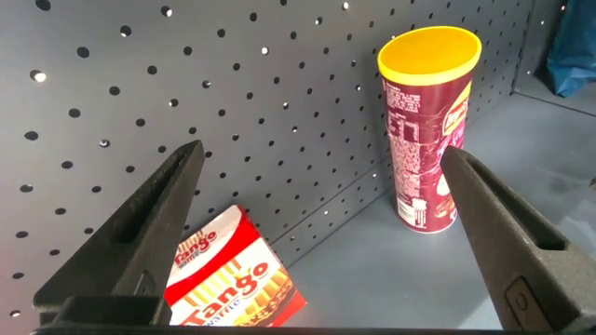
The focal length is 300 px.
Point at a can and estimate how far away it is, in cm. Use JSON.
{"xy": [433, 87], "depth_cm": 25.3}
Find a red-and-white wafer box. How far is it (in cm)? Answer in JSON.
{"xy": [230, 288], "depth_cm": 26.9}
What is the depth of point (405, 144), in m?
0.301
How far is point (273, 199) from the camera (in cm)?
31.1
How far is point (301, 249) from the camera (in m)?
0.360
